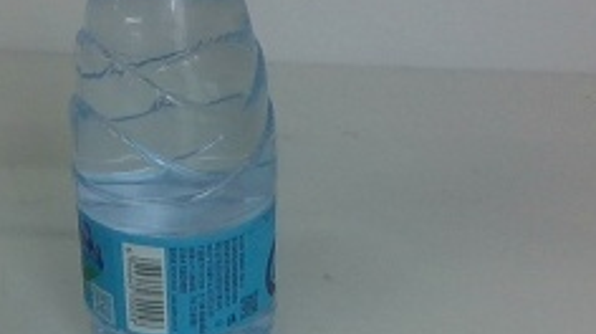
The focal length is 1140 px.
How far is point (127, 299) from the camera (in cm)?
37.0
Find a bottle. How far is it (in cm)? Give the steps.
Pixel: (167, 105)
Edge pixels: (74, 122), (271, 112)
Size in pixels = sqrt((271 - 74)^2 + (122 - 112)^2) = 197 px
Actual size: about 6.0 cm
Distance = focal length * actual size / size in pixels = 1140 * 6.0 / 197 = 34.7 cm
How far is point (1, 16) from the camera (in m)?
0.650
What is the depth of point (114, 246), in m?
0.360
